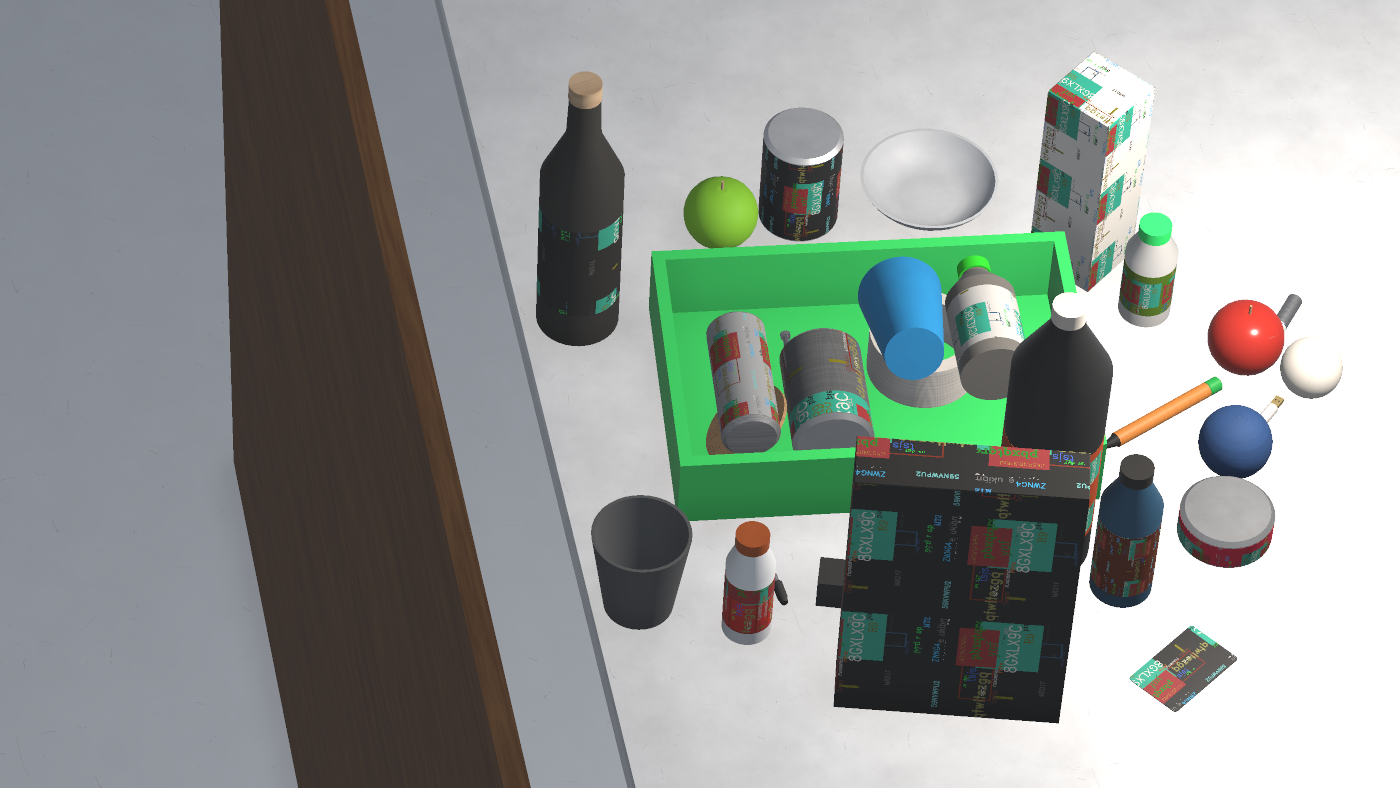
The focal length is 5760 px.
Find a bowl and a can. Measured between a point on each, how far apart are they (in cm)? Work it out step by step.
Bowl: at (929, 179), depth: about 540.9 cm
Can: at (1226, 521), depth: about 509.9 cm
Offset across the image: about 40.2 cm
Depth offset = 540.9 - 509.9 = 31.0 cm
Total distance = sqrt(offset across the image^2 + depth offset^2) = sqrt(40.2^2 + 31.0^2) = 50.8 cm
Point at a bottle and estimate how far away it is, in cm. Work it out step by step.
Pixel: (1148, 272)
Edges: (1123, 265), (1175, 273)
Size in pixels = sqrt((1175 - 1123)^2 + (273 - 265)^2) = 53 px
Physical size: about 4.8 cm
Depth = focal length * physical size / size in pixels = 5760 * 4.8 / 53 = 521.7 cm
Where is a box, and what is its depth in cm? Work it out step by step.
Pixel: (1093, 164)
Edges: (1039, 164), (1142, 178)
Size in pixels = sqrt((1142 - 1039)^2 + (178 - 164)^2) = 104 px
Physical size: about 9.7 cm
Depth = focal length * physical size / size in pixels = 5760 * 9.7 / 104 = 537.2 cm
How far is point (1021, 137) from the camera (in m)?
5.456
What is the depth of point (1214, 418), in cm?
514.9
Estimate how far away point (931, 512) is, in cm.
478.6
